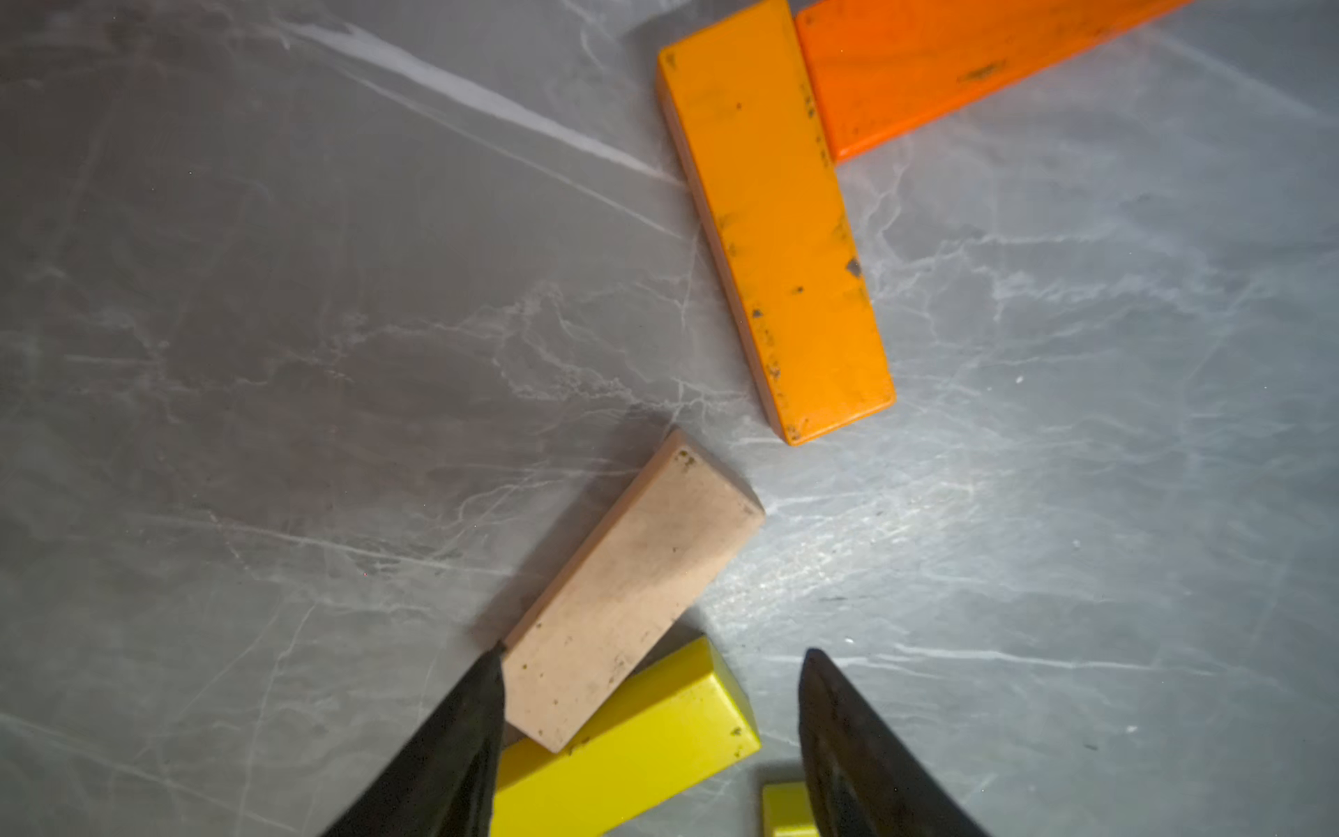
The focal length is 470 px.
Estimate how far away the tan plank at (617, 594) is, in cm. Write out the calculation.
Real span ≈ 3.1 cm
Edge pixels: (573, 557), (663, 634)
Apparent span = √((663 - 573)² + (634 - 557)²) = 118 px
Depth = focal length × real span / apparent span = 470 × 3.1 / 118 = 12.3 cm
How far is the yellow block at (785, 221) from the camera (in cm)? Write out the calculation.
Real span ≈ 3.0 cm
Edge pixels: (712, 242), (843, 205)
Apparent span = √((843 - 712)² + (242 - 205)²) = 136 px
Depth = focal length × real span / apparent span = 470 × 3.0 / 136 = 10.4 cm
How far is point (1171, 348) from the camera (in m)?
0.125
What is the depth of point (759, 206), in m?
0.104
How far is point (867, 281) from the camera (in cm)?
12.0
